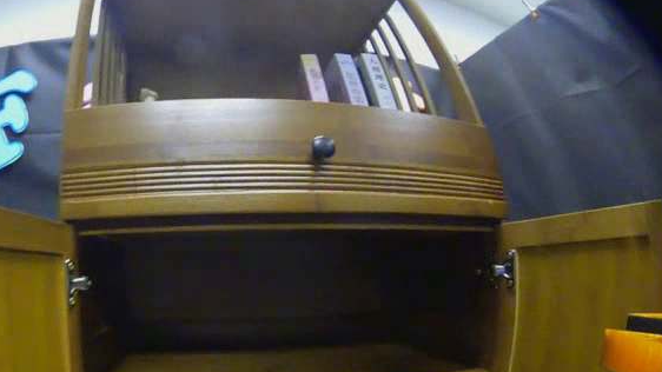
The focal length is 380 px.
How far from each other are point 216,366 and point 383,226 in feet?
1.01

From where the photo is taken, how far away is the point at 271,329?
0.63 metres

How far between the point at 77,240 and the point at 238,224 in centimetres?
16.6

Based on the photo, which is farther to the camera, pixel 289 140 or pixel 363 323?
pixel 363 323

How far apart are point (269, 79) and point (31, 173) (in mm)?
603

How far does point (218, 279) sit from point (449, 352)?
1.363 ft

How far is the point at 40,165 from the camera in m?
0.67

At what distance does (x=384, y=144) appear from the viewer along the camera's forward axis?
45.0 centimetres

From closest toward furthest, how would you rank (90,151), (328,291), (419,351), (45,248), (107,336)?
(45,248) < (90,151) < (107,336) < (419,351) < (328,291)

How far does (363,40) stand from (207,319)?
30.96 inches

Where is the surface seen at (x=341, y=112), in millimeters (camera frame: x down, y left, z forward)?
(-98, -18, 445)

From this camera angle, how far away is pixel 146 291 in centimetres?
55.9

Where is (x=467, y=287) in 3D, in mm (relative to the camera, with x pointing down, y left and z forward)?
(146, -212, 523)

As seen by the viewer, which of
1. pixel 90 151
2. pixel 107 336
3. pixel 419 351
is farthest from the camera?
pixel 419 351

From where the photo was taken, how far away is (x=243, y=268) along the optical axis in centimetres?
63.4

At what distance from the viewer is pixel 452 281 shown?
0.56 metres

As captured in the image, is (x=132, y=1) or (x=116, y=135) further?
(x=132, y=1)

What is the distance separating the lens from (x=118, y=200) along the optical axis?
1.028ft

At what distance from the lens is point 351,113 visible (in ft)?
1.48

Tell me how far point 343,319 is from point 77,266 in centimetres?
51.9

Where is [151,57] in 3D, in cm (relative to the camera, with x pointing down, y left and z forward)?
(-34.8, 35.2, 74.0)

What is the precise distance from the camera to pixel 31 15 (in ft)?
3.42

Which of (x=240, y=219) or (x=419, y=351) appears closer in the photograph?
(x=240, y=219)
